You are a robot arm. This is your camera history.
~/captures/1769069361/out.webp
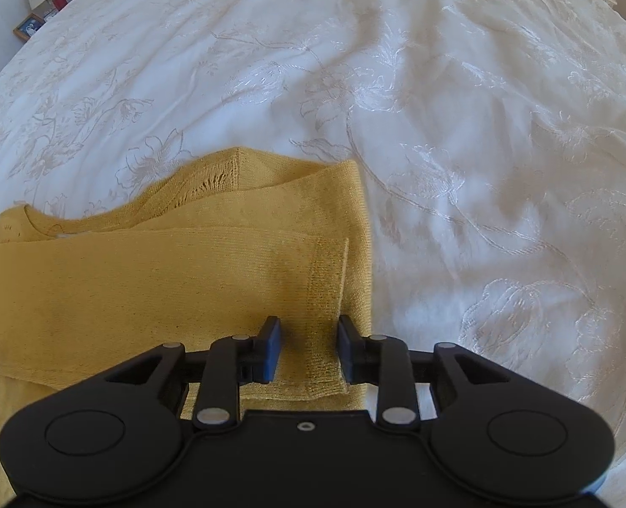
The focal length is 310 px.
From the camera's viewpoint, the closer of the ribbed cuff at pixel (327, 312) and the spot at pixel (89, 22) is the ribbed cuff at pixel (327, 312).
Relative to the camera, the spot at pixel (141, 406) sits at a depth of 5.4 cm.
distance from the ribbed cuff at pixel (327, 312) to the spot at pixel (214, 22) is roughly 34.7 cm
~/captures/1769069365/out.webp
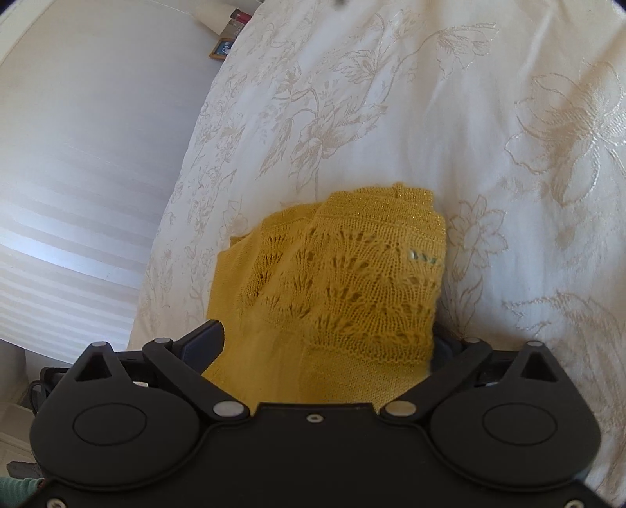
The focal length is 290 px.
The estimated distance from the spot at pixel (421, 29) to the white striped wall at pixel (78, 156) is 145.7 cm.
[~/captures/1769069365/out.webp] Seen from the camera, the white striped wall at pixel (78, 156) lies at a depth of 95.3 cm.
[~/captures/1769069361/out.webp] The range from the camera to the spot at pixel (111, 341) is 15.9 cm.
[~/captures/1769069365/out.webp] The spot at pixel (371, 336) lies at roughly 10.0 cm from the camera.
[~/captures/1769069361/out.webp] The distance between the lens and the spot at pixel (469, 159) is 17.5 cm.
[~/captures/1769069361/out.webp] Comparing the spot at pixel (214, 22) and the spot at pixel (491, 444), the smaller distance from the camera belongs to the spot at pixel (491, 444).
